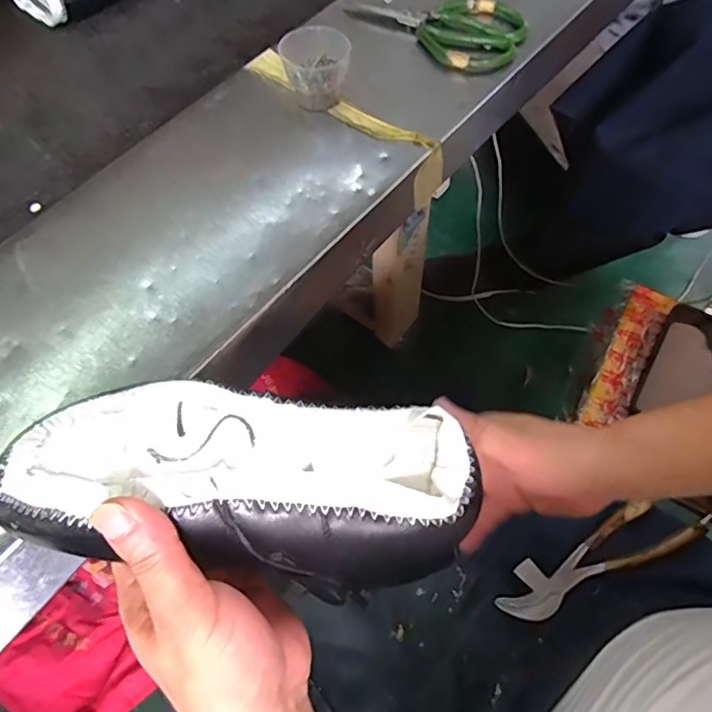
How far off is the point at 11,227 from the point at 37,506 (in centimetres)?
37.9

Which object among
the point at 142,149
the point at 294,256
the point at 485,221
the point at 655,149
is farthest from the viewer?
the point at 485,221

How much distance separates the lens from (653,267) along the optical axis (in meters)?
1.17

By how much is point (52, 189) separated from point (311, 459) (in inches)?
17.56

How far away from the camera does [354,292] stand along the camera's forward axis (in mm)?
1123

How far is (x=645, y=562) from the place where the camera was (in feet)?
1.49

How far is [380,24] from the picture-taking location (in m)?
0.59

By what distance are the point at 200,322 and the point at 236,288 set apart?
0.04m

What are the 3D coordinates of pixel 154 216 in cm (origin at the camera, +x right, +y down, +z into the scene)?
(-17.3, -12.0, 47.6)

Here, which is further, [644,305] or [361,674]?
[644,305]

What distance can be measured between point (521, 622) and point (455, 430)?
0.26 meters

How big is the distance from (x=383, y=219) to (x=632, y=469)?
283 millimetres

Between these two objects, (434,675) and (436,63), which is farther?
(436,63)

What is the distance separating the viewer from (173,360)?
41.5 cm

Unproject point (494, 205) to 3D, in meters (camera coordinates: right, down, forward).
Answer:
(0.252, -0.275, 1.011)

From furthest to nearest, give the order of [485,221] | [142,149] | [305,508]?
[485,221], [142,149], [305,508]

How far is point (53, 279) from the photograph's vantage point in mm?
450

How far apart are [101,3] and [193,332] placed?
0.50 m

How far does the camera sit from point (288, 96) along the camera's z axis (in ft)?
1.77

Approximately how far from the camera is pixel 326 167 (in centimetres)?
49.4

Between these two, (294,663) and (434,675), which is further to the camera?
(434,675)

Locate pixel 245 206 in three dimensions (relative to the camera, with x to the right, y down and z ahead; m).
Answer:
(-0.096, -0.129, 0.479)

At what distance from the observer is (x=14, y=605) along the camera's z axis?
1.181 feet
